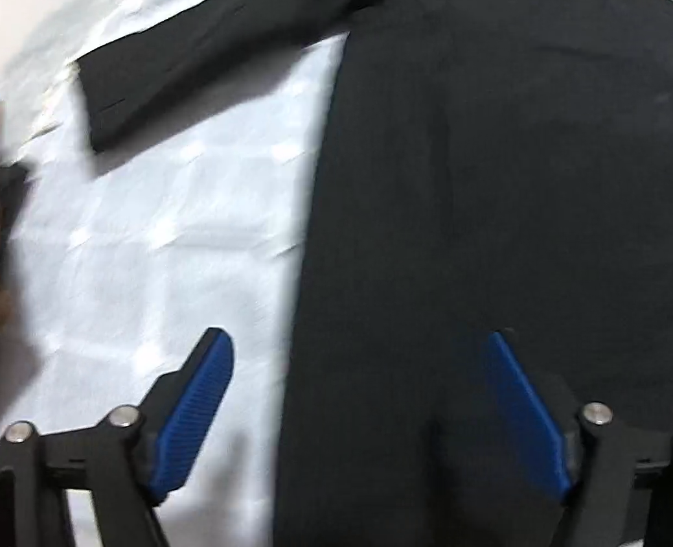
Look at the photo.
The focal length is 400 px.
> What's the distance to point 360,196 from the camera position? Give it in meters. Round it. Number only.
0.20
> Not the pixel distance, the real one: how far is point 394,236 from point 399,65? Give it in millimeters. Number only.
133
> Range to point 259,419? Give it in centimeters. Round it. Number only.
16
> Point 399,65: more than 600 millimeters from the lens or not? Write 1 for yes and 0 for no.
0
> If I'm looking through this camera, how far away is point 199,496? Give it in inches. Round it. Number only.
6
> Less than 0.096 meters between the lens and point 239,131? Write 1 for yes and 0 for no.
0
